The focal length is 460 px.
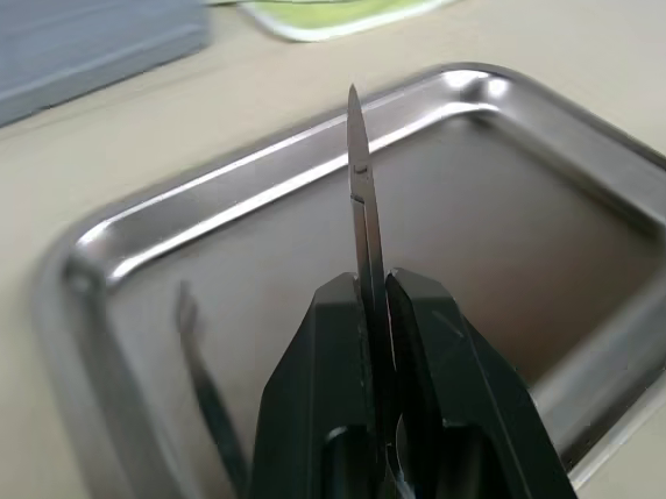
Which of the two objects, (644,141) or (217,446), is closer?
(217,446)

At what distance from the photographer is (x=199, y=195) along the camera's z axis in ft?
0.825

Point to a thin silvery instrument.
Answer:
(359, 189)

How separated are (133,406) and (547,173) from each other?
0.255 metres

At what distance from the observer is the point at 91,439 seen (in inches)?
6.81

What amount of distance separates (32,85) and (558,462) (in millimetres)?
376

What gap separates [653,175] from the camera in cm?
25.6

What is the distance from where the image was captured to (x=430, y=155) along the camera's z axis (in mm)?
295

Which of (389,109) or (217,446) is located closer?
(217,446)

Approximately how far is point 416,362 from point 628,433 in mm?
162

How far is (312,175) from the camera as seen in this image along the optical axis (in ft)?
0.912

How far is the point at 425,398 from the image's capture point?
6.2 centimetres

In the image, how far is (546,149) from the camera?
11.47 inches

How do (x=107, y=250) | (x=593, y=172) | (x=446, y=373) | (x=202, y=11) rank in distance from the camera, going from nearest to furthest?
(x=446, y=373), (x=107, y=250), (x=593, y=172), (x=202, y=11)

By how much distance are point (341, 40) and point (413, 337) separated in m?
0.368

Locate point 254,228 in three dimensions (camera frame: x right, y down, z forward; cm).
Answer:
(-4.4, -1.2, 25.7)

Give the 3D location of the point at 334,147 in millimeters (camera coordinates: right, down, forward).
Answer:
(1, -63, 283)

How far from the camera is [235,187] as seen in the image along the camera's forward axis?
0.851 ft
